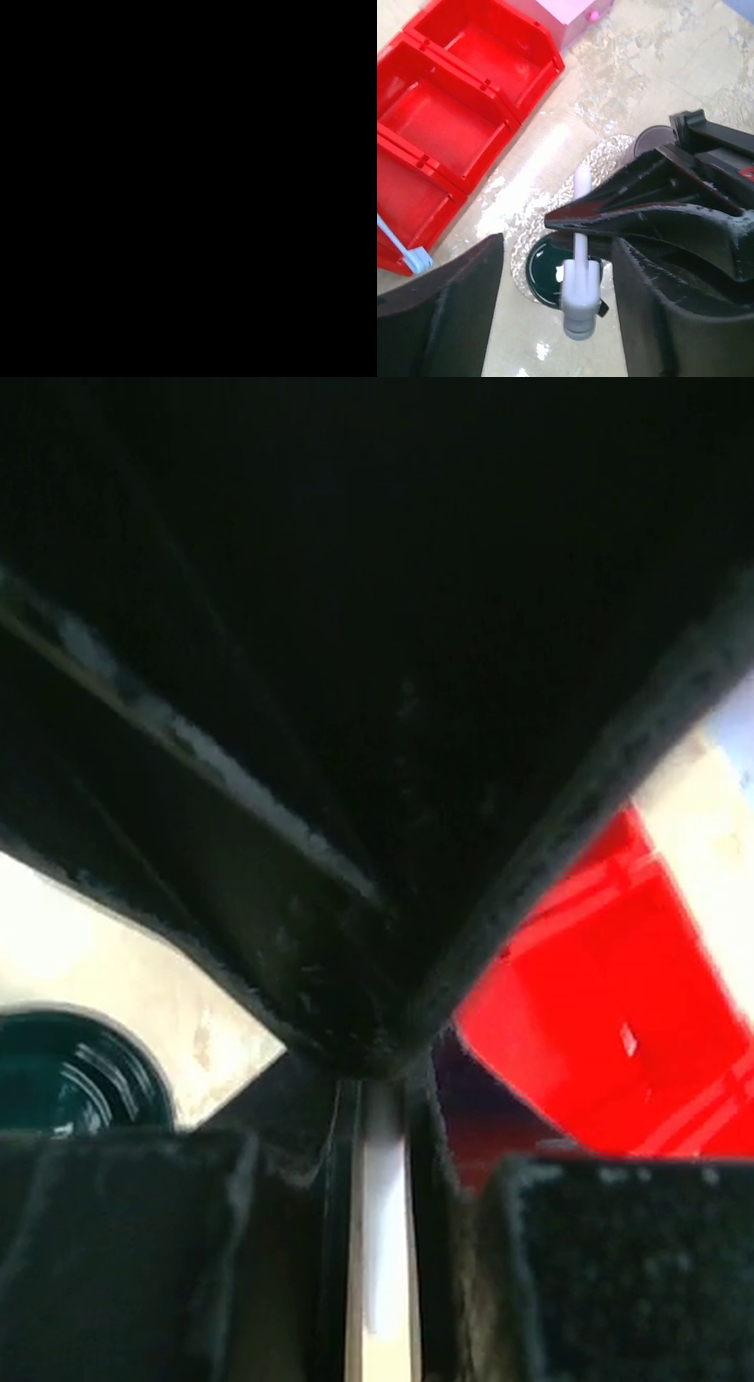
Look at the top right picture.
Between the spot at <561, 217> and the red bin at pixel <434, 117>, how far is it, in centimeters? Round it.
34 cm.
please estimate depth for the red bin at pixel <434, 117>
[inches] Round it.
17 in.
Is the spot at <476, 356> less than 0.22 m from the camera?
Yes.
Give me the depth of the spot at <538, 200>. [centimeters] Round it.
45 cm.
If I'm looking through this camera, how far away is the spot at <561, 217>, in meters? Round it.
0.18 m.
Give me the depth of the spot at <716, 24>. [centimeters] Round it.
58 cm.
